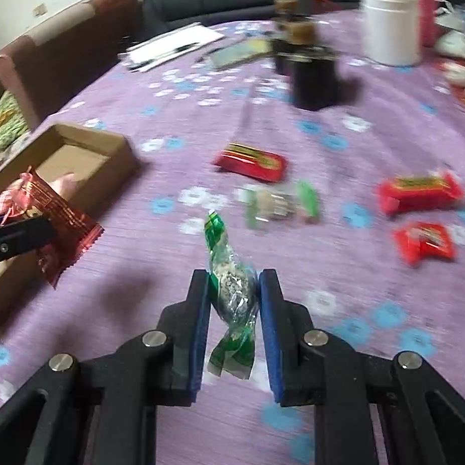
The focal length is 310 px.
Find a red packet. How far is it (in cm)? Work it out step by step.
Pixel: (241, 160)
Opposite edges: (220, 154), (284, 171)
Size in pixels = √((284 - 220)² + (171 - 154)²) = 66 px
Real size ≈ 5.9 cm
Distance from the camera = focal length × real size / size in pixels = 310 × 5.9 / 66 = 27.7 cm
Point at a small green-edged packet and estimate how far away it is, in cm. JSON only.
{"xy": [232, 280], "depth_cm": 11.2}
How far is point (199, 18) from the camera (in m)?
1.384
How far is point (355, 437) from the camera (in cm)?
4.4
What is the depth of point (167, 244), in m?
0.240
